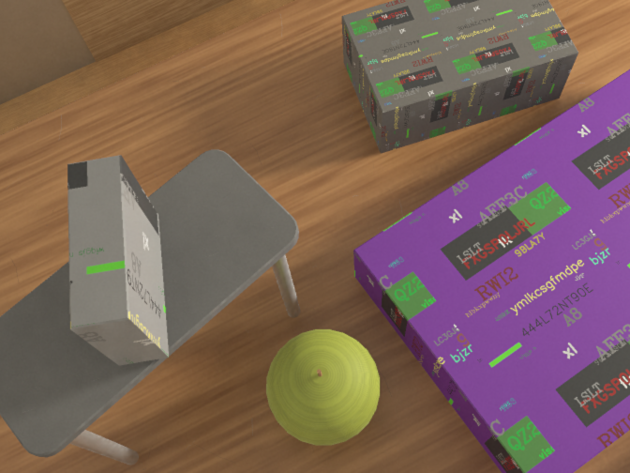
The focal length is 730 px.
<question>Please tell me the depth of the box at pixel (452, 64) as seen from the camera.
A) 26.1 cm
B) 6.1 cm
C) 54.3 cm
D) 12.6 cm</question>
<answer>C</answer>
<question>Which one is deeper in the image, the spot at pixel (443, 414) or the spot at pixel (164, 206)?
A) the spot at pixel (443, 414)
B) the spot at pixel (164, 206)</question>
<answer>A</answer>
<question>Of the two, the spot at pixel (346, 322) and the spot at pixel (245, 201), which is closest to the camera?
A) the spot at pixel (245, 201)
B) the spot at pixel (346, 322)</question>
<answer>A</answer>
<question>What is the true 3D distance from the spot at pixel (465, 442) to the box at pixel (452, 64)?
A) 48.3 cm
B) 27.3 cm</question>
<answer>B</answer>
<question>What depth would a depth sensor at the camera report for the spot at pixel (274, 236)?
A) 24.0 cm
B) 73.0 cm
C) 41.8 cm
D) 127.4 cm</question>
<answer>C</answer>
